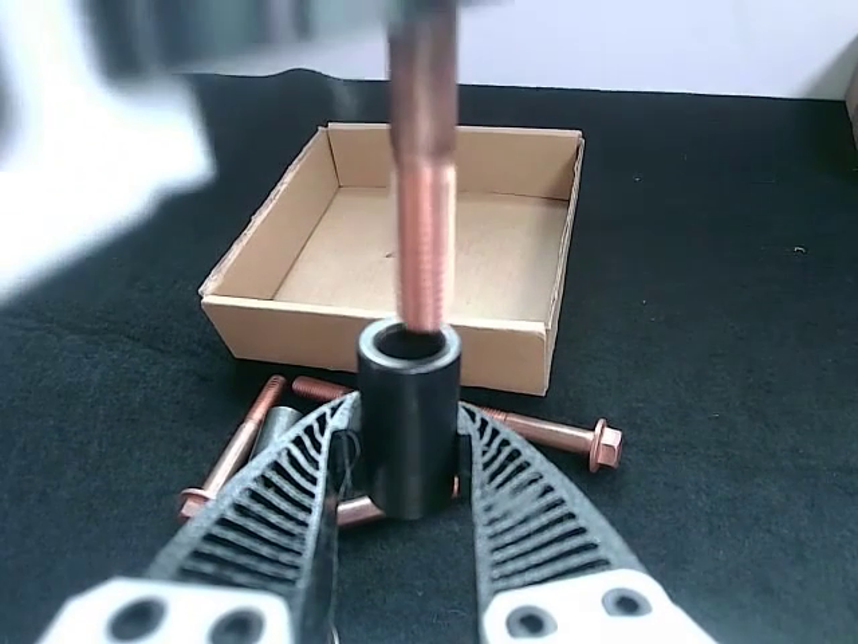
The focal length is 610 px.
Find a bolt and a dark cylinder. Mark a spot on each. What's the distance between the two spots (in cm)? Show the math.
Bolt: pixel (239, 442), depth ≈ 25.1 cm
Dark cylinder: pixel (406, 369), depth ≈ 10.5 cm
Offset in the image plane ≈ 8.5 cm
Depth offset = 25.1 − 10.5 = 14.6 cm
Total distance = √(offset in the image plane² + depth offset²) = √(8.5² + 14.6²) = 16.9 cm
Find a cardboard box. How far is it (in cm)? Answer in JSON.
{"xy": [309, 315], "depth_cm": 25.9}
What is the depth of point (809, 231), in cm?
32.9
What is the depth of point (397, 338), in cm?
11.5
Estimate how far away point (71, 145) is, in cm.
49.8
